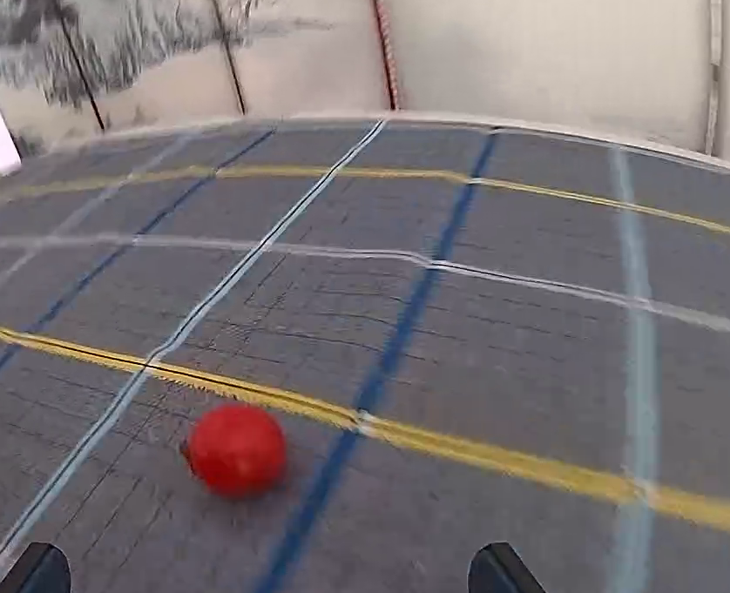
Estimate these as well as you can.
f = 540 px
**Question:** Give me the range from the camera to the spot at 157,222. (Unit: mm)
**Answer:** 361mm.

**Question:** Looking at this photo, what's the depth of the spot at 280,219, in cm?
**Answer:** 33.3cm.

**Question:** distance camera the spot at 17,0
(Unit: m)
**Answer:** 1.138m.

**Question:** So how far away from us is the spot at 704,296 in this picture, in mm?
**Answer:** 237mm.

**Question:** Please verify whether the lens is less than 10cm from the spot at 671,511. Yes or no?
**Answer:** No.

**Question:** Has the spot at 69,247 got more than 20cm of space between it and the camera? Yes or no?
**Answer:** Yes.

